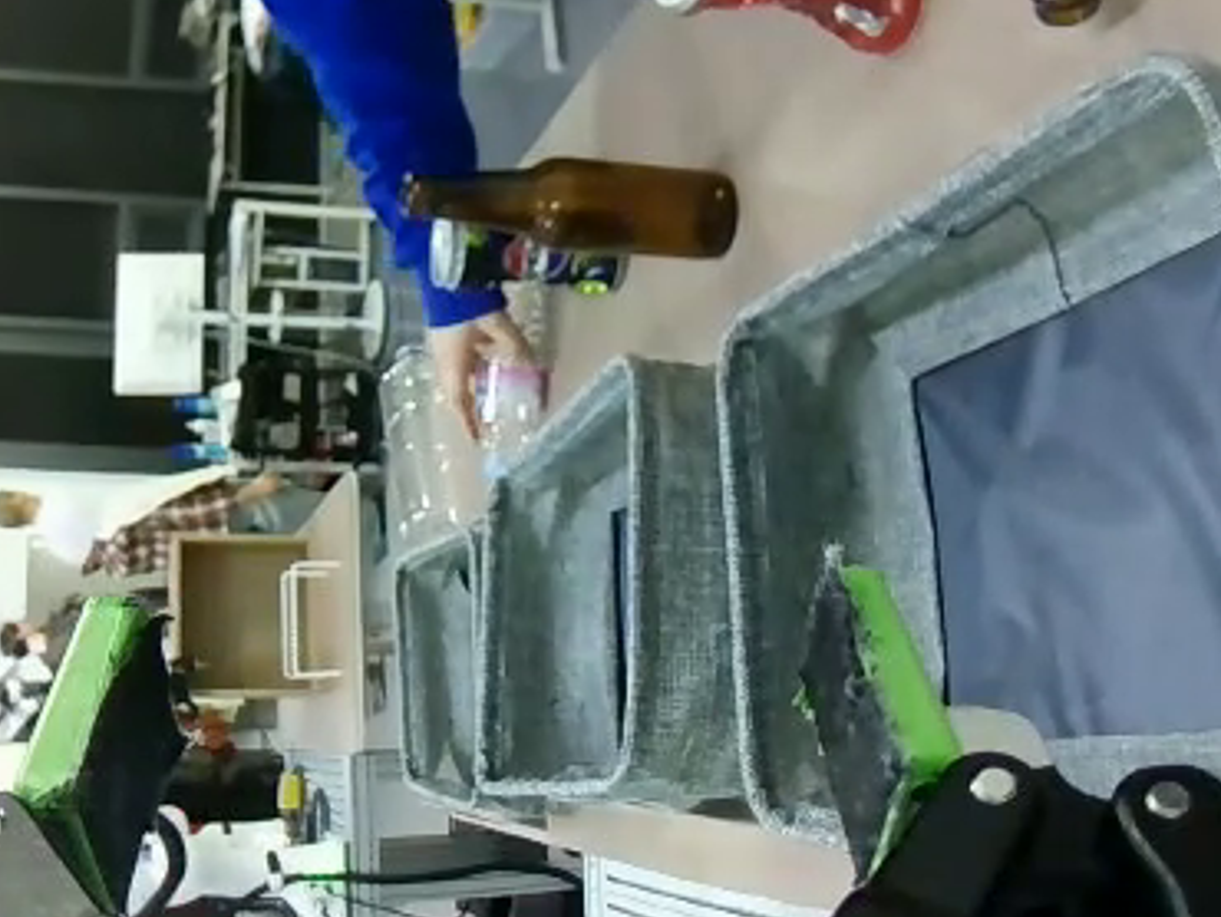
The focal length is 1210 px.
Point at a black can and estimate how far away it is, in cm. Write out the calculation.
Location: (466, 265)
Edges: (429, 251), (622, 275)
Apparent span = sqrt((622 - 429)^2 + (275 - 251)^2) = 194 px
True span ≈ 14.3 cm
Distance = focal length * true span / apparent span = 1210 * 14.3 / 194 = 89.2 cm
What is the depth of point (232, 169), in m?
5.082
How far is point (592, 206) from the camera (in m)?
0.665
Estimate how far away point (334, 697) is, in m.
2.552
